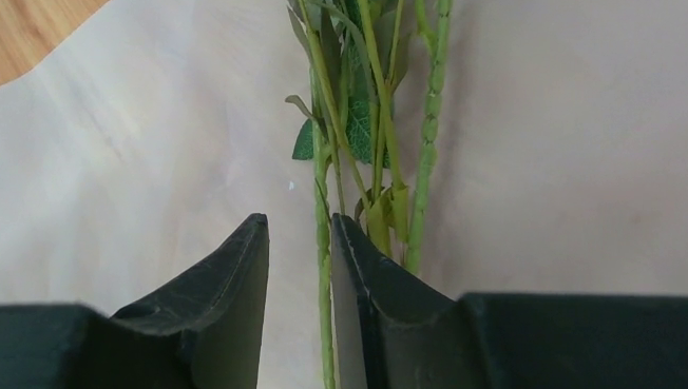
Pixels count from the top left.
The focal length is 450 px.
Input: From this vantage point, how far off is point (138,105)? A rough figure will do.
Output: 228 millimetres
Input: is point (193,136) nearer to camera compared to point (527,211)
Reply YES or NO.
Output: NO
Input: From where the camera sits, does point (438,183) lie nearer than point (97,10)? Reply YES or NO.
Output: YES
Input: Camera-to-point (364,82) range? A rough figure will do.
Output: 172 millimetres
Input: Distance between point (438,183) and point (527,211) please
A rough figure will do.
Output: 34 millimetres
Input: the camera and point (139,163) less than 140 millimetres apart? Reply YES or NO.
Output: NO
